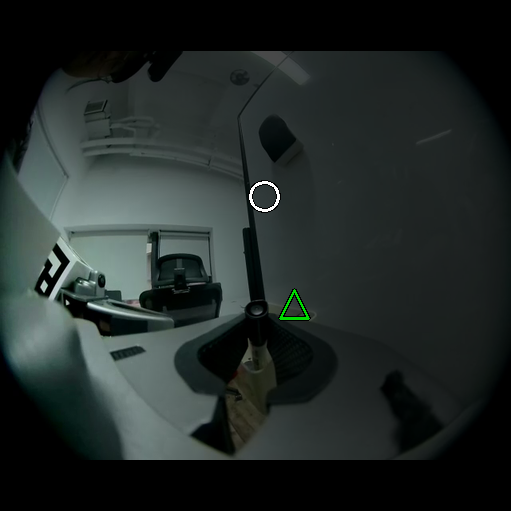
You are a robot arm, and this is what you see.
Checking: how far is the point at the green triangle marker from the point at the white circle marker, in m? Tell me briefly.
About 0.200 m apart.
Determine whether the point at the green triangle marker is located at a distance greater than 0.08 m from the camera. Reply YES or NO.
YES
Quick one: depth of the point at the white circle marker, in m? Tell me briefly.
Roughly 0.222 m.
